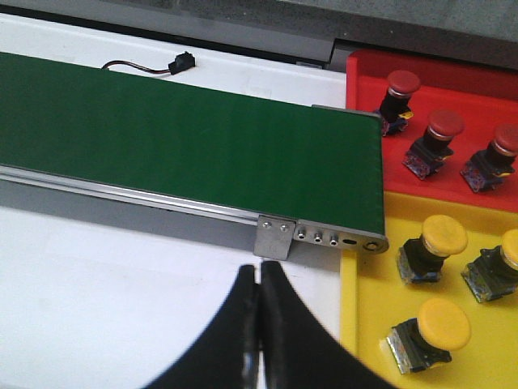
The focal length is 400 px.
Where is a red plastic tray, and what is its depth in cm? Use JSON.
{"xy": [481, 93], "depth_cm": 58.0}
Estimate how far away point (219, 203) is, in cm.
34.7
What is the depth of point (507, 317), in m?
0.377
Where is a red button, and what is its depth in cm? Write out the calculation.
Location: (403, 81)
Edge pixels: (389, 74), (418, 88)
Size in pixels = sqrt((418 - 389)^2 + (88 - 74)^2) = 32 px
Real size: about 3.6 cm
Distance = focal length * real size / size in pixels = 400 * 3.6 / 32 = 45.0 cm
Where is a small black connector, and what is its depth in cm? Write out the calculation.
Location: (184, 61)
Edge pixels: (168, 68), (193, 57)
Size in pixels = sqrt((193 - 168)^2 + (68 - 57)^2) = 27 px
Real size: about 3.9 cm
Distance = focal length * real size / size in pixels = 400 * 3.9 / 27 = 57.8 cm
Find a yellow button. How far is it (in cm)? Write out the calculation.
Location: (443, 323)
Edge pixels: (437, 347), (451, 302)
Size in pixels = sqrt((451 - 437)^2 + (347 - 302)^2) = 47 px
Real size: about 3.5 cm
Distance = focal length * real size / size in pixels = 400 * 3.5 / 47 = 29.8 cm
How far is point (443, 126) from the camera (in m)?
0.419
